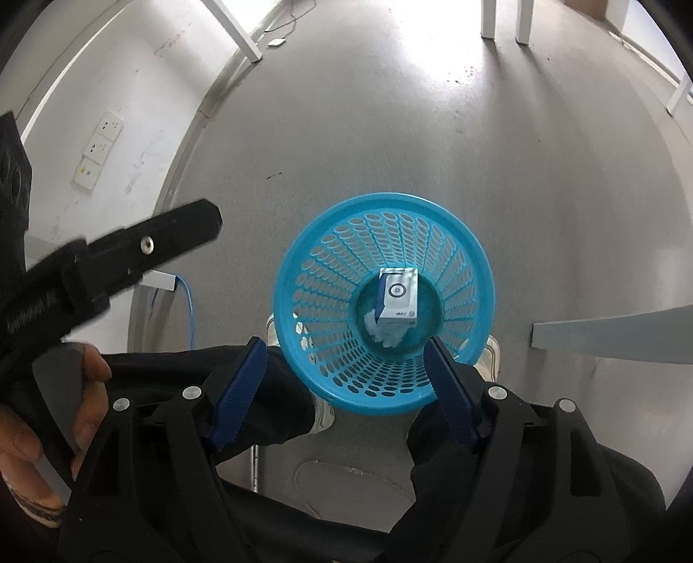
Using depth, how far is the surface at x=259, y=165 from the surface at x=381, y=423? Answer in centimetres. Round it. 73 cm
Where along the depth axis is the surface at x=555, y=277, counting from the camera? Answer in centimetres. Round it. 43 cm
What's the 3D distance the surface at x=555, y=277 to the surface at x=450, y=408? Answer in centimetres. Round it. 53 cm
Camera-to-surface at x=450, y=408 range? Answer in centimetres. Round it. 8 cm
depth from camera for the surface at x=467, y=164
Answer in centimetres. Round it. 53 cm
